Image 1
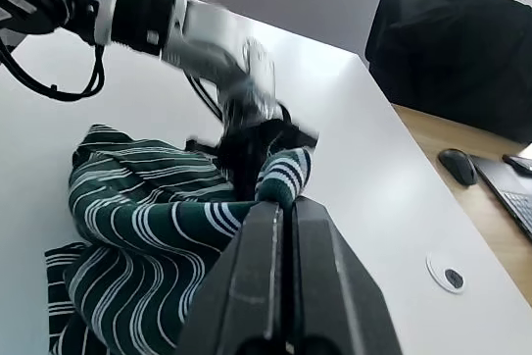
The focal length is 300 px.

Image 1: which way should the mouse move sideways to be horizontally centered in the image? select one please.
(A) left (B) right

A

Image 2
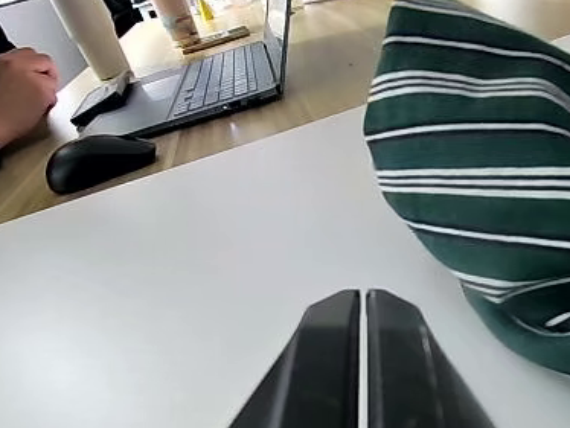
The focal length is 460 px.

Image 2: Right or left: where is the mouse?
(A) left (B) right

A

